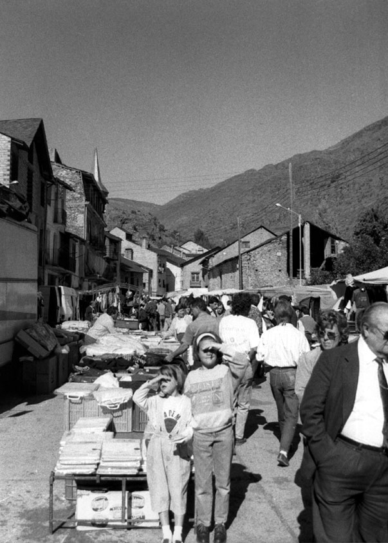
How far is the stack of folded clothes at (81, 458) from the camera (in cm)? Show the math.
Endpoints: (57, 458), (100, 458)
True size ≈ 35.4 cm
Size in pixels = 100 - 57 = 43 px
Focal length ≈ 540 px
Distance from the camera = focal length * true size / size in pixels = 540 * 35.4 / 43 = 444.6 cm
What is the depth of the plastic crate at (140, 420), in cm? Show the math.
Endpoints: (135, 404), (135, 432)
True size ≈ 31.3 cm
Size in pixels = 432 - 404 = 28 px
Distance from the camera = focal length * true size / size in pixels = 540 * 31.3 / 28 = 603.6 cm
